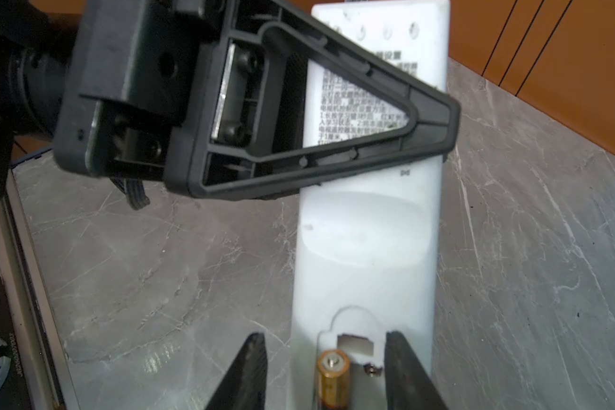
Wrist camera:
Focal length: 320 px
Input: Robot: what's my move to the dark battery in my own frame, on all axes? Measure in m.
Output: Roughly 0.002 meters right, 0.009 meters down and 0.001 meters forward.
